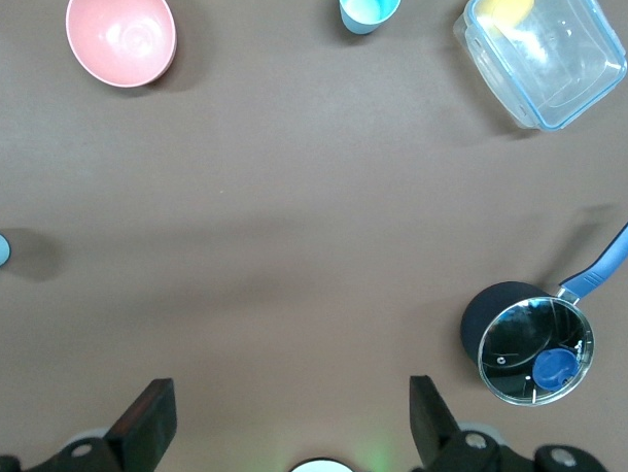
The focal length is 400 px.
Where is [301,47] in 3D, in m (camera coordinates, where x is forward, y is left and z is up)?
(0.550, 0.018, 0.260)

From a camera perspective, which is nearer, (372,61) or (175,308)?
(372,61)

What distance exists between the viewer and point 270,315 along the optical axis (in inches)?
24.95

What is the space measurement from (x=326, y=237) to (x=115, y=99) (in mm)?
360

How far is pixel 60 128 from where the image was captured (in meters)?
0.572

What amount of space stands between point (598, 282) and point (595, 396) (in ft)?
0.867

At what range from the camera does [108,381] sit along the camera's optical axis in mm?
657

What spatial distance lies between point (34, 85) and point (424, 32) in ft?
1.803

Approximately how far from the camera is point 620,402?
0.668 metres

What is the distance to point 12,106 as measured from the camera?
0.566 m

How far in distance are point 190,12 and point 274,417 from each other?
24.95 inches

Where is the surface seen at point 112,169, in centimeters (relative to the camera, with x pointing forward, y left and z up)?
(58.5, 29.4, 9.7)

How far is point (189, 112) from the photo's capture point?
568 millimetres

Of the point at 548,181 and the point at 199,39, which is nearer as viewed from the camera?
the point at 199,39

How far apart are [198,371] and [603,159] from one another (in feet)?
2.332

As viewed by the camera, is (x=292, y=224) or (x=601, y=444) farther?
(x=601, y=444)

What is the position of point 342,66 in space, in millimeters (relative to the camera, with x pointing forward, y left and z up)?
(555, -40, 237)

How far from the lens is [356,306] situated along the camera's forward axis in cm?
63.1

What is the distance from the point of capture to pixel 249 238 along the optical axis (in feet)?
1.991

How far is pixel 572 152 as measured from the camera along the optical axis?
57.9 cm

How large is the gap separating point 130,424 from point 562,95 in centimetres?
61.9
